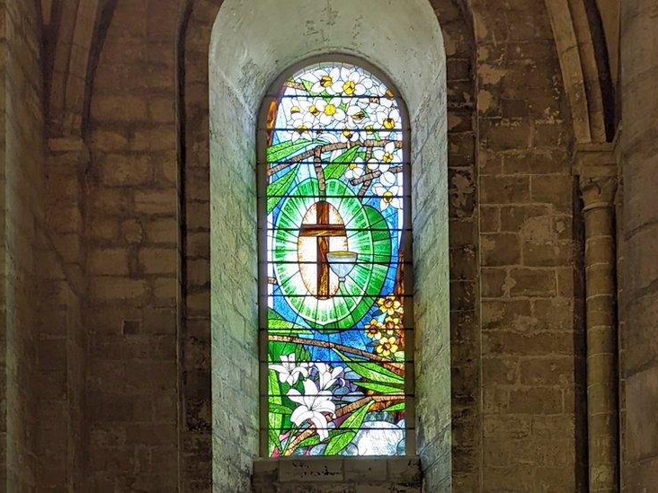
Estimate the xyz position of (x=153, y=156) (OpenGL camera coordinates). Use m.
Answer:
(-1.10, 0.56, -11.85)

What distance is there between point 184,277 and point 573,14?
295 centimetres

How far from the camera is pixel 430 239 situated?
12.7 m

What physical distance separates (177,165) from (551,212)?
7.74 feet

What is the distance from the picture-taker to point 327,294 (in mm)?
13375

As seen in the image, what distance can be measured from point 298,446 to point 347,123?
2395mm

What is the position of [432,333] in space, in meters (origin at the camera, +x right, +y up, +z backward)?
(0.69, -0.58, -12.58)

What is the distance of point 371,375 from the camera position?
13.2 m

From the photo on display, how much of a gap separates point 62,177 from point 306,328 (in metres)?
2.39

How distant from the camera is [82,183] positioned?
11.8 meters

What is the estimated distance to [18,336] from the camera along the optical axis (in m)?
10.7

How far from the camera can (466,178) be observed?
39.2 ft

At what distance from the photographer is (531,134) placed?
1184 centimetres

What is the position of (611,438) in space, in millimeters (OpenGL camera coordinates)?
(1694, -1152, -11299)

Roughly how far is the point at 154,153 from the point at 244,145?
1424 mm

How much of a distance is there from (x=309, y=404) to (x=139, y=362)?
1920mm

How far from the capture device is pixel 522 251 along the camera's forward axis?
1168 cm

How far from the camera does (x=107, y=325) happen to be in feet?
38.2
